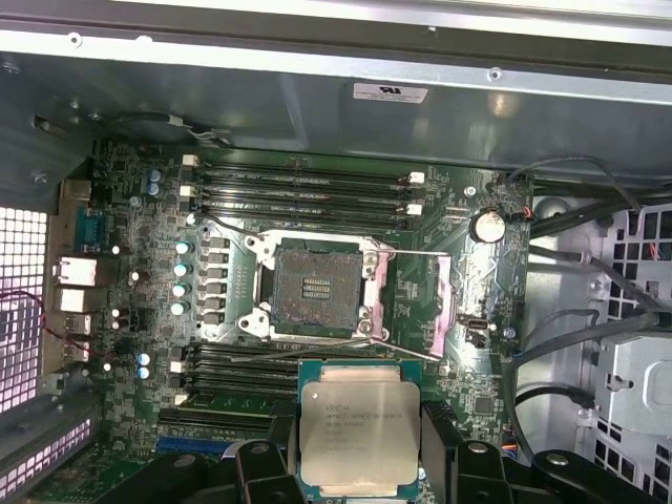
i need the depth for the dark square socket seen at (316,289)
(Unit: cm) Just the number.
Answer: 28.4
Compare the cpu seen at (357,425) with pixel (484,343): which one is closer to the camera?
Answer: cpu seen at (357,425)
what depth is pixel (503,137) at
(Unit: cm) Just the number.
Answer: 21.7
